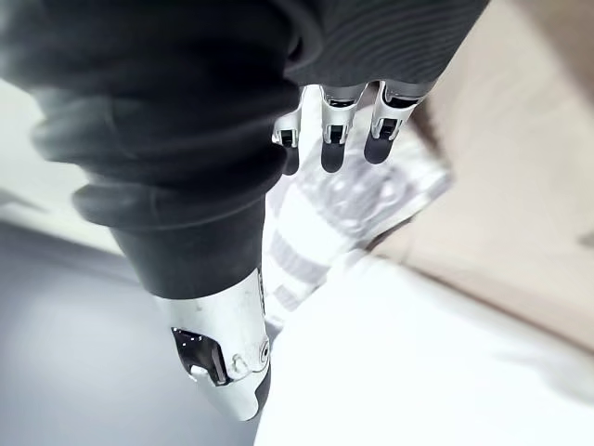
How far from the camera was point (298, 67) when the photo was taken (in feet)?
0.224

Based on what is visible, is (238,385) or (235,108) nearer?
(235,108)

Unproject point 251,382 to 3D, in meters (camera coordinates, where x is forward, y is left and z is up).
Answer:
(0.084, 0.012, -0.044)

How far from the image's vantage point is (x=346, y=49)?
6.9cm

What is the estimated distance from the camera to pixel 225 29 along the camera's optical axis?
0.044 meters

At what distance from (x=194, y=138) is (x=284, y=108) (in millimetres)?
21

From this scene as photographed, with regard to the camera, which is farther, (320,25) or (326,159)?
(326,159)

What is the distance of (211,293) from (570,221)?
30.5cm

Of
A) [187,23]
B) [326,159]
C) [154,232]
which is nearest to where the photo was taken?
[187,23]

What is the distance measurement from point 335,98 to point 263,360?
13.2cm

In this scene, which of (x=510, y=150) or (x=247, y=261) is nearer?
(x=247, y=261)

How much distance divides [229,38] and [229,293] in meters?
0.057

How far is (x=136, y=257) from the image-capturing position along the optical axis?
68 mm

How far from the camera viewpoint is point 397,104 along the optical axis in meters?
0.139

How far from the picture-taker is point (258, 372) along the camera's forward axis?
85 millimetres

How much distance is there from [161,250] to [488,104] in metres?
0.363

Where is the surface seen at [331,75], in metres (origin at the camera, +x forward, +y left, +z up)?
(0.081, -0.012, 0.046)

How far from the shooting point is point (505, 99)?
29.1 cm

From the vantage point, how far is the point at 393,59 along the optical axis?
0.255ft

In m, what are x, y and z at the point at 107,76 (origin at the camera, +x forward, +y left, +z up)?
(0.042, 0.028, 0.024)

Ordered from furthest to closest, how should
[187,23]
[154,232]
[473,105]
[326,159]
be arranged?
1. [473,105]
2. [326,159]
3. [154,232]
4. [187,23]

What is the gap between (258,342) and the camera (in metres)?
0.085
